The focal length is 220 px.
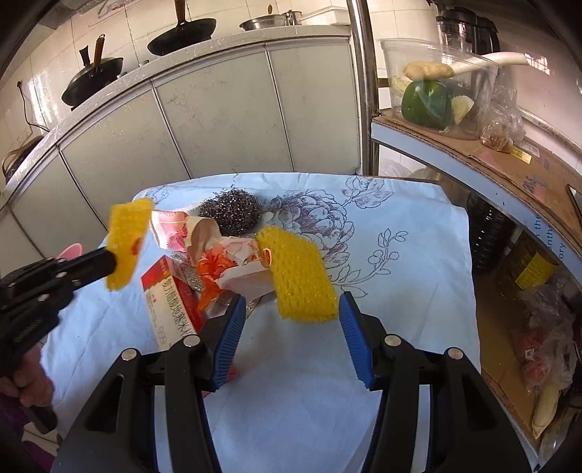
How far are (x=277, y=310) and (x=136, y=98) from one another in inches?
29.29

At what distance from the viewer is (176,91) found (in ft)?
1.721

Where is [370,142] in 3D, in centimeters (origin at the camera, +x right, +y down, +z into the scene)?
(16.5, -20.5, 41.7)

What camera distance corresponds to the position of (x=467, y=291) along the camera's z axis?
14.1 centimetres

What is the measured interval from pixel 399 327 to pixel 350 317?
0.255ft

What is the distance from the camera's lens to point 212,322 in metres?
0.091

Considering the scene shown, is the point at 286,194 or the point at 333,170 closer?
the point at 286,194

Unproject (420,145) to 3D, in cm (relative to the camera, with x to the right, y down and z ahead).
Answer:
(21.1, -15.5, 29.9)

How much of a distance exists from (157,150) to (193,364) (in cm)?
76.6

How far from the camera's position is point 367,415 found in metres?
0.106

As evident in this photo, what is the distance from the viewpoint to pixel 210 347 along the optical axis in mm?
74

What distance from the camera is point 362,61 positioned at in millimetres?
301

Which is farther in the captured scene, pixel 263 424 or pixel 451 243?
pixel 451 243

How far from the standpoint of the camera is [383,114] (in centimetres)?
36.0

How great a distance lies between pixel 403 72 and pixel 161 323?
0.479 meters

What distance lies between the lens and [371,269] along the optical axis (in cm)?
18.8

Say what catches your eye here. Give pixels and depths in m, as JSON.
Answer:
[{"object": "red carton", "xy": [171, 302], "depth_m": 0.163}, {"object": "steel wool ball", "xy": [231, 213], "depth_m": 0.212}, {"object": "orange plastic wrapper", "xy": [215, 269], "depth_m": 0.161}, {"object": "blue floral tablecloth", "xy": [400, 255], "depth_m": 0.189}]

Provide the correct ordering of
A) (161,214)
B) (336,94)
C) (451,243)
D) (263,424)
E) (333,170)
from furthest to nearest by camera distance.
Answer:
1. (333,170)
2. (336,94)
3. (161,214)
4. (451,243)
5. (263,424)
